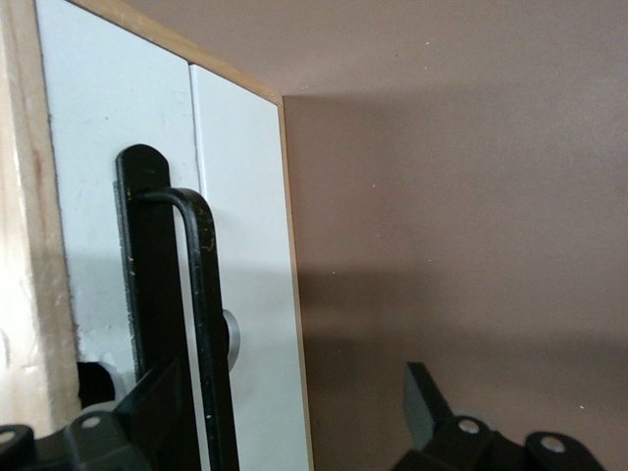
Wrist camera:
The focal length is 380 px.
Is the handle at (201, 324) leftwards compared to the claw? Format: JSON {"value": true}
